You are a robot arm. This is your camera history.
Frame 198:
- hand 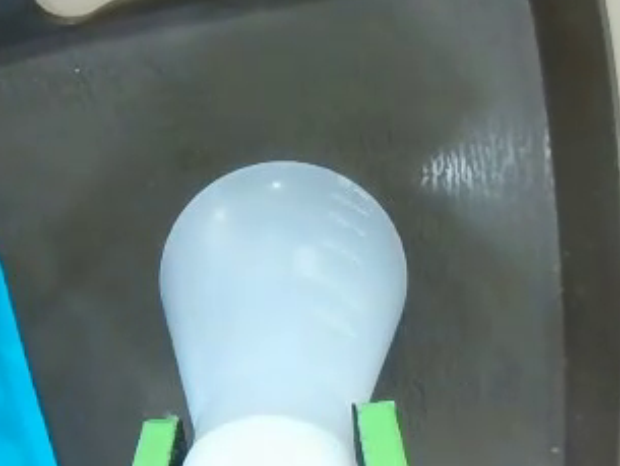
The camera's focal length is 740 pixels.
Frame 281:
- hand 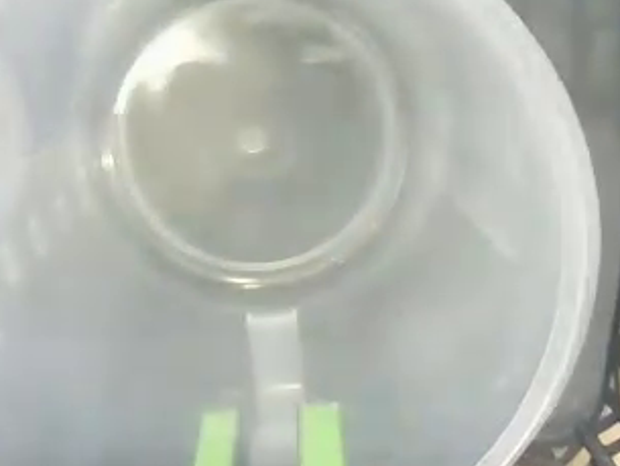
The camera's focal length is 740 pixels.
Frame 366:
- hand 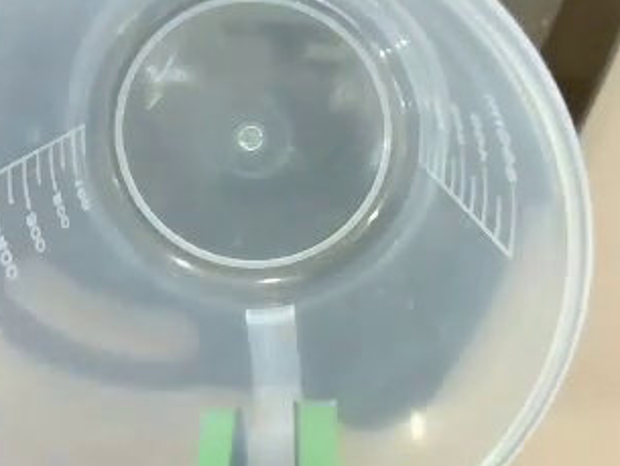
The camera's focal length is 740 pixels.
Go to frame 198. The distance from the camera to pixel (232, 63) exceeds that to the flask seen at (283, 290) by 6.3 cm.
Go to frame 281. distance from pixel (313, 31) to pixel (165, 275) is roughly 7.0 cm
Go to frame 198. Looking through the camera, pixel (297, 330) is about 17.3 cm away.
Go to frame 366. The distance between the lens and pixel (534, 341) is 10.0 cm.
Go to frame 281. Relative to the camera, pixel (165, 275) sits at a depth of 18.2 cm.
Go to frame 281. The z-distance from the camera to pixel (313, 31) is 17.4 cm.
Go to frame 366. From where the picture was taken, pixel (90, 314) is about 14.4 cm away.
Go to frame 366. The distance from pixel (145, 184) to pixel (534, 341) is 11.2 cm.
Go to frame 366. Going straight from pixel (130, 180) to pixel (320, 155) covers 4.7 cm.
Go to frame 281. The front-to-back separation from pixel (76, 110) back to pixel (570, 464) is 7.4 cm.
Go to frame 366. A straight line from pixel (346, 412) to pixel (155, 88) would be 9.1 cm long.
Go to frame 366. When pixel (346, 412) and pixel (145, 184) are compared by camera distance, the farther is pixel (145, 184).
